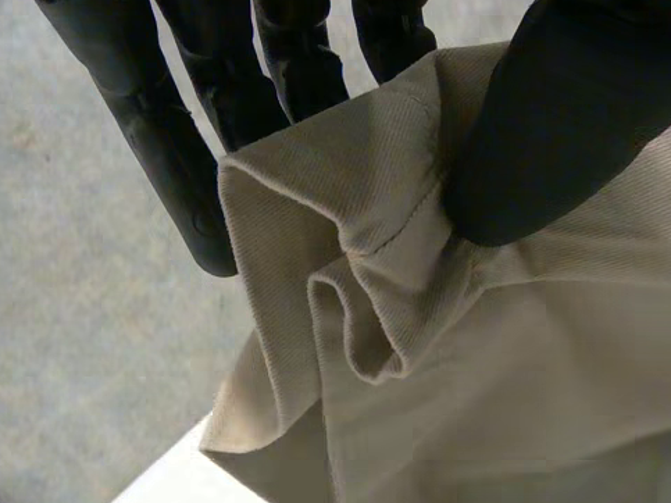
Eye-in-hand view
Q: Estimate the distance from the camera to the spot at pixel (7,116). No need to be exact.
A: Approx. 26 inches
Q: Check: the spot at pixel (82,213) nearer than 10 inches to camera?
A: No
Q: Is the distance from the camera to the spot at pixel (482,38) smaller than the distance from the camera to the spot at pixel (46,195)?
A: No
Q: For this image, determine the depth of the spot at pixel (81,200). No need to be exact.
A: Approx. 27 inches
Q: Find the distance between the spot at pixel (197,336) and the camera. No need to be exact.
A: Approx. 29 inches
Q: How much distance lies between the spot at pixel (81,200) and the spot at pixel (482,38), point to point? No need to be exact.
A: Approx. 25 inches
Q: What's the distance to the spot at pixel (43,327) from the camera position? No need to be exact.
A: Approx. 27 inches
